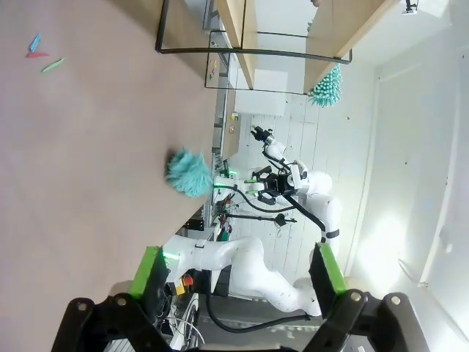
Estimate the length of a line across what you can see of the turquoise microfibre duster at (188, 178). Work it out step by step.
Physical span ≈ 10.5 cm
Opposite edges: (184, 193), (195, 154)
Span in pixels = sqrt((195 - 184)^2 + (193 - 154)^2) = 41 px
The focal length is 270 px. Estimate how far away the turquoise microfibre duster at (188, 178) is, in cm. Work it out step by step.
Depth = focal length * physical span / span in pixels = 270 * 10.5 / 41 = 69.1 cm
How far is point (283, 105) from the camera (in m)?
2.538
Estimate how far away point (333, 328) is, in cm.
7.6
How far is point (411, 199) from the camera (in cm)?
205.9
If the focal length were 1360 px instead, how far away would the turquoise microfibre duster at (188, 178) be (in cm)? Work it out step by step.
Depth = focal length * physical span / span in pixels = 1360 * 10.5 / 41 = 348.3 cm
